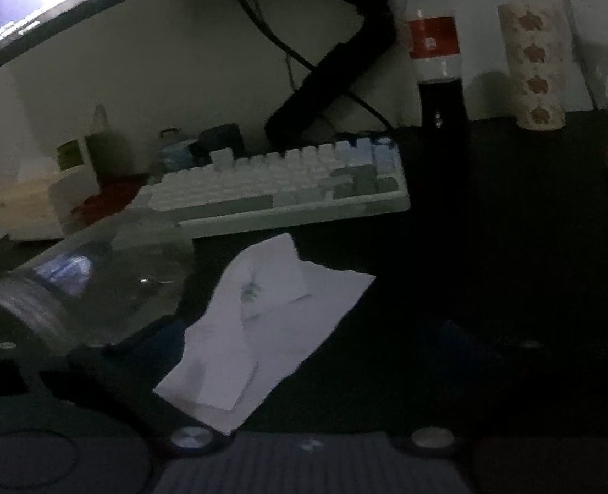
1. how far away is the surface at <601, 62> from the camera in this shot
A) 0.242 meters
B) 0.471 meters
B
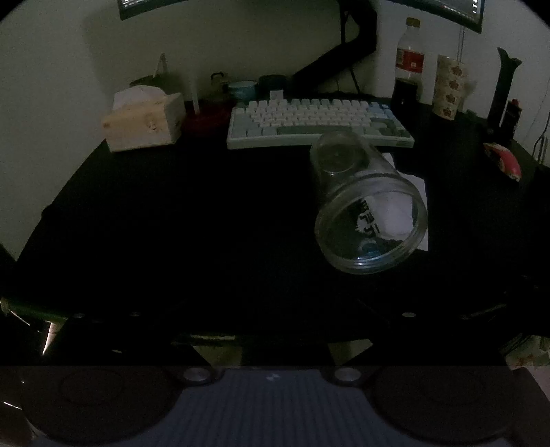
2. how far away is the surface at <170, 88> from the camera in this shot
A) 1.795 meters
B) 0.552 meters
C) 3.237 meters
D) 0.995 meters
B
